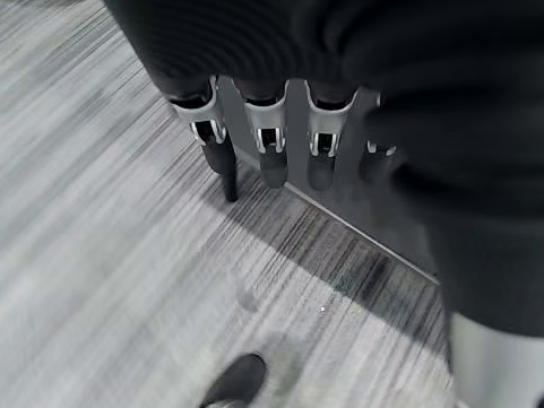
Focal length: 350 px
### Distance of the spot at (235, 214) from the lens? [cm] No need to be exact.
68 centimeters

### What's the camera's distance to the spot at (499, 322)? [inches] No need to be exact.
3 inches

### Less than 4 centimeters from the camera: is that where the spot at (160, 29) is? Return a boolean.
false

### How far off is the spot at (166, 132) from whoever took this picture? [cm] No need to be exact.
75 centimeters

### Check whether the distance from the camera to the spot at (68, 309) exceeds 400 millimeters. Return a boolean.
true

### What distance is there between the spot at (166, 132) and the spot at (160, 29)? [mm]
709 millimeters

